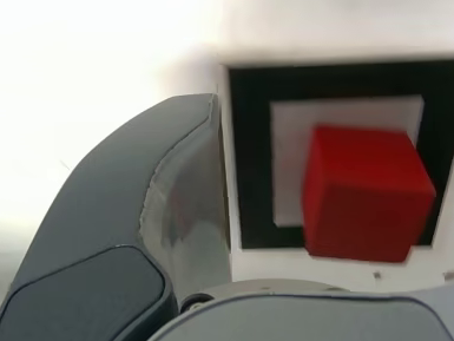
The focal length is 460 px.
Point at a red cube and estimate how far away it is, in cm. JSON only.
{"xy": [368, 192], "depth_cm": 16.5}
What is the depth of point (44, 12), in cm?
17.7
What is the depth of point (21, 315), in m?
0.067
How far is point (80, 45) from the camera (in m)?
0.184
